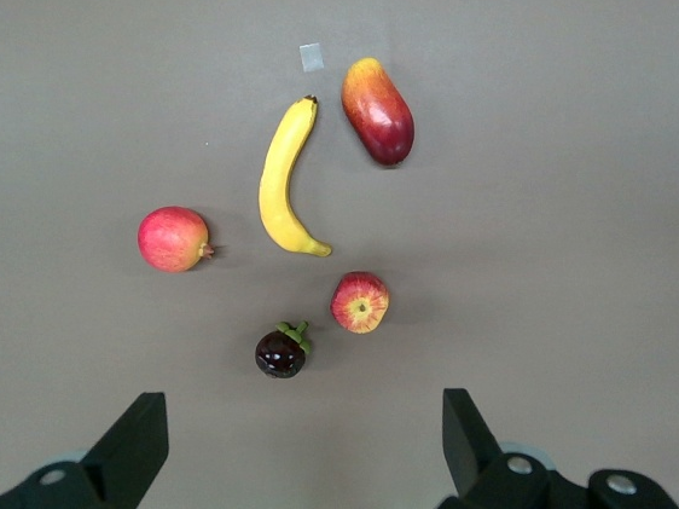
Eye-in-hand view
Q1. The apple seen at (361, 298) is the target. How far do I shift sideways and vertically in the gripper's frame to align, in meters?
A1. 0.037 m to the right / 0.054 m down.

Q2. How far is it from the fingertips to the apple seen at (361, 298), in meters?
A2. 0.370 m.

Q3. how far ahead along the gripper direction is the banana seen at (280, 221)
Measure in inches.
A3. 15.3 in.

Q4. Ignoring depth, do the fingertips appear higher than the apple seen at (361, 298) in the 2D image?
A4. No.

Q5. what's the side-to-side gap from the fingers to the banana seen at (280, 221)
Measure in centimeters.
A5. 5.6 cm to the left.

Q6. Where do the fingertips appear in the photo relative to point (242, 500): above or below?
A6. Above.

